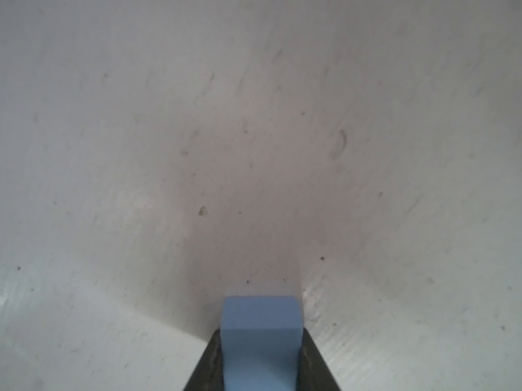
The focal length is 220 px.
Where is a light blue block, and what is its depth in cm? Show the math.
Position in the image: (262, 321)
Endpoints: (221, 343), (301, 343)
Span in pixels = 301 - 221 = 80 px
Physical span: about 2.6 cm
Depth = focal length * physical span / span in pixels = 220 * 2.6 / 80 = 7.2 cm
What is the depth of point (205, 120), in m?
0.064
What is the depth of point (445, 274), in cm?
8.3
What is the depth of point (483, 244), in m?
0.079
